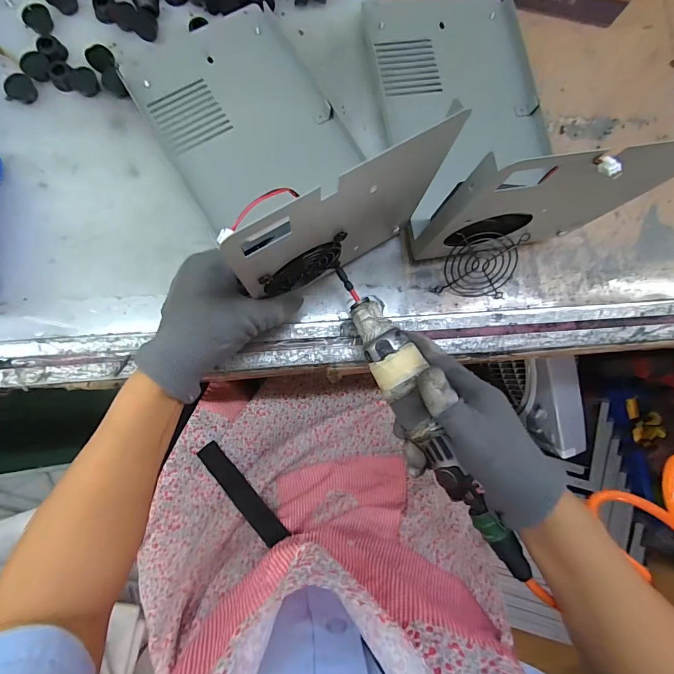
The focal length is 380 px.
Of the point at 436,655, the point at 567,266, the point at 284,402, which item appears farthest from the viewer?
the point at 284,402

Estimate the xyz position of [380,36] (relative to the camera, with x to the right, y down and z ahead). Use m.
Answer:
(0.043, -0.295, 0.376)

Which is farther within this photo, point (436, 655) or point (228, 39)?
point (228, 39)

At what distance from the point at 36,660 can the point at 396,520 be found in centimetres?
28.0

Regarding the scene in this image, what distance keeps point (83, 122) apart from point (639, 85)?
0.57 m

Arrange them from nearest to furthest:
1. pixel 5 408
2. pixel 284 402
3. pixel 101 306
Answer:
pixel 101 306
pixel 284 402
pixel 5 408

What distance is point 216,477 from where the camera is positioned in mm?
425

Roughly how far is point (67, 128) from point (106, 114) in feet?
0.13

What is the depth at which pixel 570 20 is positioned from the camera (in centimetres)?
41.3

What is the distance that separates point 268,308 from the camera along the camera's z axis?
0.976 ft

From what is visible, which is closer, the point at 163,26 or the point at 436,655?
the point at 436,655

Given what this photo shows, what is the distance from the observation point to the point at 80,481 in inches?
10.26

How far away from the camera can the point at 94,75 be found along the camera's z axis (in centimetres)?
36.1

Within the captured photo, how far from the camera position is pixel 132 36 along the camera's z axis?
0.38m

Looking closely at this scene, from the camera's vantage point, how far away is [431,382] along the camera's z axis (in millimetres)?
272

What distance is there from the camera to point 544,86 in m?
0.41

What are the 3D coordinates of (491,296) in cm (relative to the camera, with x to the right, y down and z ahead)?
(15.1, -4.0, 37.3)

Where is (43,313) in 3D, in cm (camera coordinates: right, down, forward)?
(-25.7, -2.0, 33.5)

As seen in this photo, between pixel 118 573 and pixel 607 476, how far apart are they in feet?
2.40

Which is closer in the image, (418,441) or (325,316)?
(418,441)

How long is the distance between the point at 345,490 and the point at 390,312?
0.20 meters

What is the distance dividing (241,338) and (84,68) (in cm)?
31.2

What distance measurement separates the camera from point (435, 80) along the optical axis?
378 mm
